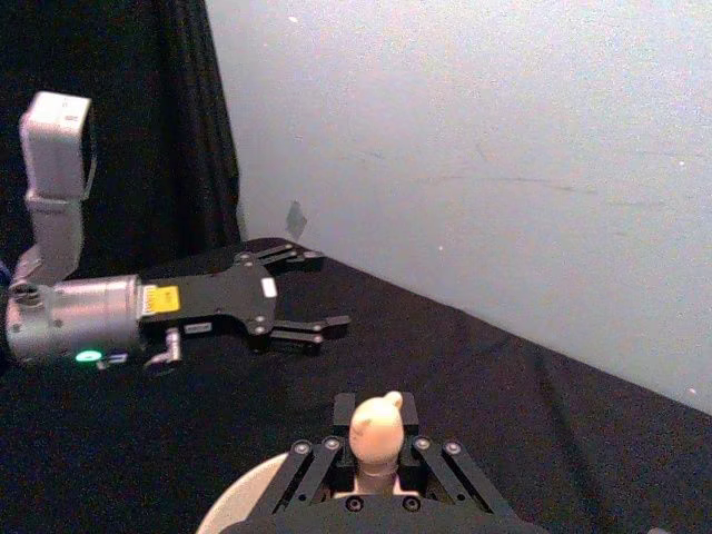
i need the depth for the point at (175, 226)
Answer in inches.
Roughly 37.1 in.

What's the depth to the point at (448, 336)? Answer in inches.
Roughly 20.1 in.

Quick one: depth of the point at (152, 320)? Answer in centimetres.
Roughly 30.5 cm.

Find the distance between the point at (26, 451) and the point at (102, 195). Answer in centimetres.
Roughly 58.9 cm.

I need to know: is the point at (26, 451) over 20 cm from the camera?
Yes.

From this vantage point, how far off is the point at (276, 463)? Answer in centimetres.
Roughly 26.4 cm.

